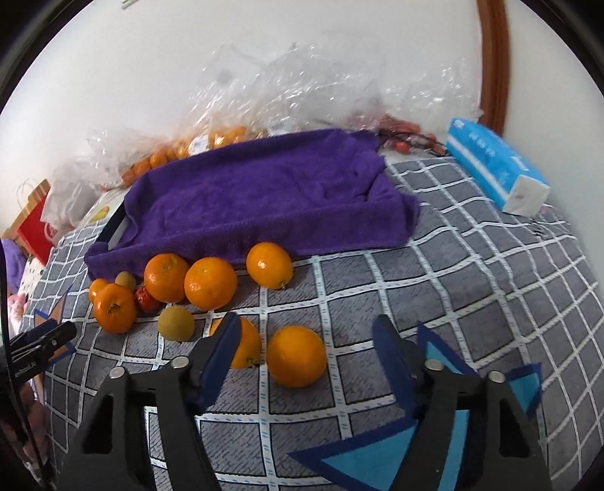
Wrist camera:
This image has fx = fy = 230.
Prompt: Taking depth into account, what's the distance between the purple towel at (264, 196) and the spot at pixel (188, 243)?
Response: Roughly 10.7cm.

